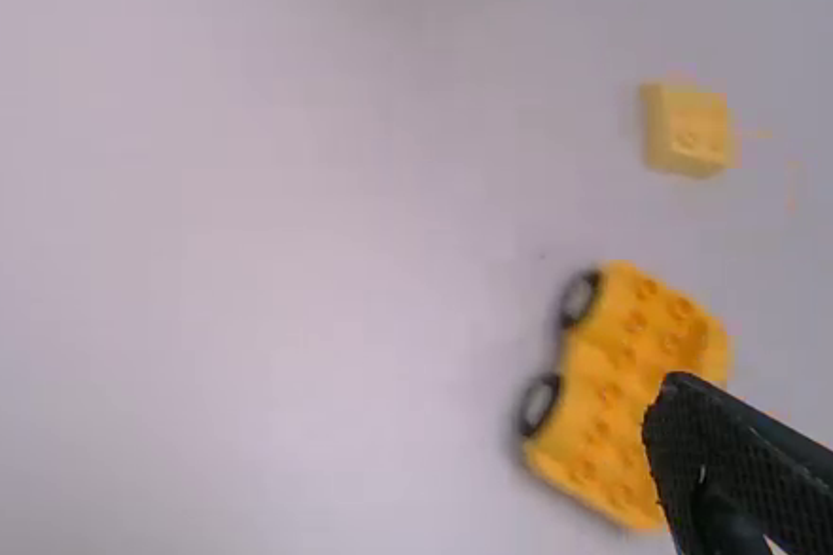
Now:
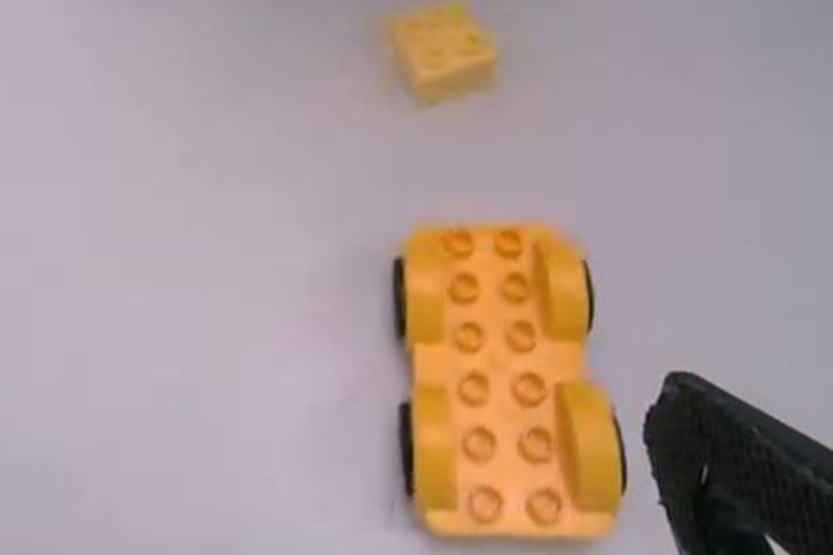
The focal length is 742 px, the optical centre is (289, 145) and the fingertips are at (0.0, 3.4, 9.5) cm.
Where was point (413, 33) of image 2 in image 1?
[680, 108]
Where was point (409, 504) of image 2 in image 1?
[519, 447]
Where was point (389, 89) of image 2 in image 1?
[627, 143]
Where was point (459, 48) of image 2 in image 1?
[710, 140]
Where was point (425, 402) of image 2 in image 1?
[574, 383]
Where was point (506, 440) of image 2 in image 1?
[615, 439]
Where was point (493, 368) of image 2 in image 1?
[627, 389]
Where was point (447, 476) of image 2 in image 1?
[567, 439]
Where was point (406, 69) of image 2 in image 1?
[657, 134]
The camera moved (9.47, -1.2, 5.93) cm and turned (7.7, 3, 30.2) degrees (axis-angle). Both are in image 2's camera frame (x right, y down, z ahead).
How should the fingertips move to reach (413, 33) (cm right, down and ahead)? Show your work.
Match in image 1: (680, 108)
Lens distortion: small
Corrected for the turn = (680, 108) rotated by (-7.7, -3, -30.2) degrees = (585, 28)
Shift in x = 585 - 413 = 172 px
Pixels from centre = 585 - 289 = 296 px
Depth = (focal length * move right - pixels from centre * move ahead) / shift = (742 * 9.47 - 296 * 5.93) / 172 = (7026.74 - 1755.28) / 172 = 5271.46 / 172 = 30.6 cm
Right of the camera = (x - centre x) * depth / focal length = (413 - 289) * 30.6 / 742 = 5.1 cm
Down from the camera = (y - centre y) * depth / focal length = (33 - 145) * 30.6 / 742 = -4.6 cm
From the fingertips = (right, down, depth) - fingertips = (5.1, -4.6, 30.6) - (0.0, 3.4, 9.5) = (5.1, -8.0, 21.1) cm
If I closed now, would that point be between the fingertips? no
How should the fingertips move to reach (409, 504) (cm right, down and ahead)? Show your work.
Match in image 1: (519, 447)
Lens distortion: small
Corrected for the turn = (519, 447) rotated by (-7.7, -3, -30.2) degrees = (639, 402)
Shift in x = 639 - 409 = 230 px
Pixels from centre = 639 - 289 = 350 px
Depth = (focal length * move right - pixels from centre * move ahead) / shift = (742 * 9.47 - 350 * 5.93) / 230 = (7026.74 - 2075.5) / 230 = 4951.24 / 230 = 21.5 cm
Right of the camera = (x - centre x) * depth / focal length = (409 - 289) * 21.5 / 742 = 3.5 cm
Down from the camera = (y - centre y) * depth / focal length = (504 - 145) * 21.5 / 742 = 10.4 cm
From the fingertips = (right, down, depth) - fingertips = (3.5, 10.4, 21.5) - (0.0, 3.4, 9.5) = (3.5, 7.0, 12.0) cm
If I closed now, would that point be between the fingertips? no
